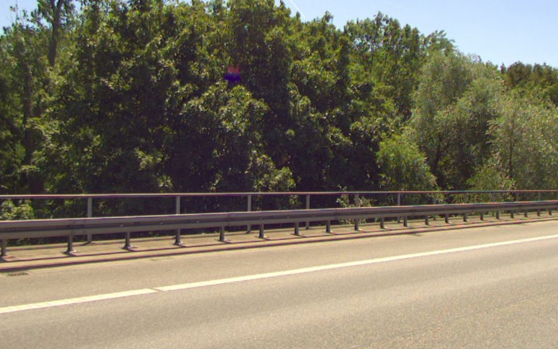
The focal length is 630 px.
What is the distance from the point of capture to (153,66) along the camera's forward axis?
64.6 ft

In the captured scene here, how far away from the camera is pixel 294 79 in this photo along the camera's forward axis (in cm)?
2637

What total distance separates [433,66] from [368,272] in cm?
3735

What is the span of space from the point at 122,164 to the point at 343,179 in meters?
9.83

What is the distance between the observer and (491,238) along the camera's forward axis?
17457 millimetres

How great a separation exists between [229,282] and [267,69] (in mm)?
16174

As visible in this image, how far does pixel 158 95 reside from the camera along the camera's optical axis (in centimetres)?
2017

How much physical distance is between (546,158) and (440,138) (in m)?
10.7

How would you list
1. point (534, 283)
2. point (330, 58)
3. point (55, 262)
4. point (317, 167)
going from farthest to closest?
point (330, 58) > point (317, 167) > point (55, 262) > point (534, 283)

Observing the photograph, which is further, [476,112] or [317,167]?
[476,112]

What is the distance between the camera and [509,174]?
34.2m

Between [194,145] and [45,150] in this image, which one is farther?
[45,150]

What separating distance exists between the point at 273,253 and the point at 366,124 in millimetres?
14196

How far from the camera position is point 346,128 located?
26.6m

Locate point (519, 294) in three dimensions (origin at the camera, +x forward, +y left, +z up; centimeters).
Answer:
(863, -316, -152)

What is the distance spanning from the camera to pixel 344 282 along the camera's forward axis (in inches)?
368

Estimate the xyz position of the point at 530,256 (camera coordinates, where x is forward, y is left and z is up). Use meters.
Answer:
(13.27, -5.06, -1.60)

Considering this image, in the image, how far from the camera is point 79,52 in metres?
20.0

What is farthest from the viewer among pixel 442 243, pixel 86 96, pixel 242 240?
pixel 86 96

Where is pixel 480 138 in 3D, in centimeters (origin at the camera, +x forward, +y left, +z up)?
(4529, -1390, 239)

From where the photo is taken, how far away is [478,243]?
51.6 ft

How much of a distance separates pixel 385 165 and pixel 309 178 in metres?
3.05

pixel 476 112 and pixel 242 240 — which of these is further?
pixel 476 112
